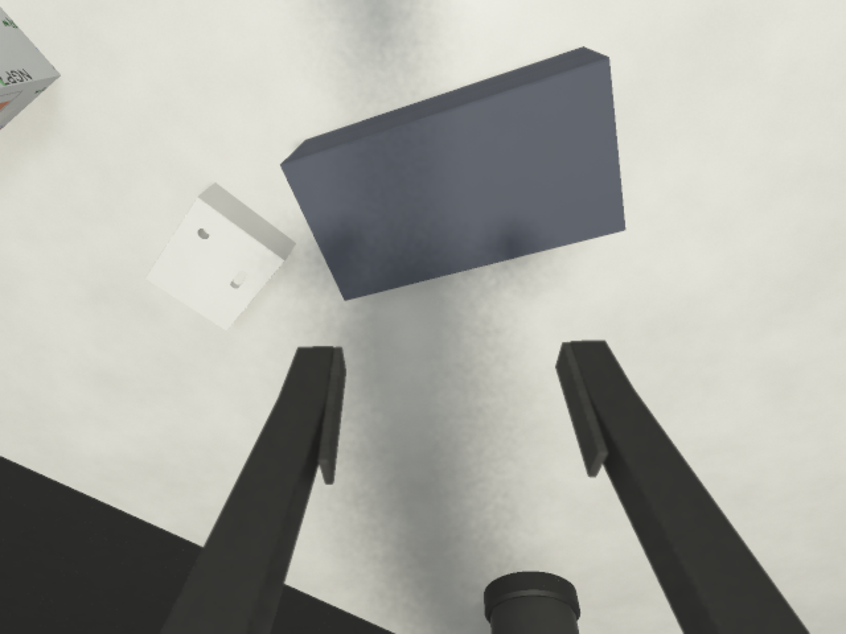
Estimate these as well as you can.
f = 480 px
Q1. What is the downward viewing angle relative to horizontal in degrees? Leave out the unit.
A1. 56

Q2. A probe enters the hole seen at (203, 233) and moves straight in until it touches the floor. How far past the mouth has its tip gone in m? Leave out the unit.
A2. 0.007

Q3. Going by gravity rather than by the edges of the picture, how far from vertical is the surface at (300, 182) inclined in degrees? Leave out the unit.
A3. 90

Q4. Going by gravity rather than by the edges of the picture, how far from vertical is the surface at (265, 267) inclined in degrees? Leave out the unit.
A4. 90

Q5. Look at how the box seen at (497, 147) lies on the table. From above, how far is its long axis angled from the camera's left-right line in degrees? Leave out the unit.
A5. 18

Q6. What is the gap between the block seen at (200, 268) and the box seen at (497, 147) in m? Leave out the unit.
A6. 0.030

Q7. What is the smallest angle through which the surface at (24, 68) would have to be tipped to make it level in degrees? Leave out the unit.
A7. 90

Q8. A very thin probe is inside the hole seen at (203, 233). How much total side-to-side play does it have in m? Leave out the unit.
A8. 0.006

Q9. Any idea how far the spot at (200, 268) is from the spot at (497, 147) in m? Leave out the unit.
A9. 0.168

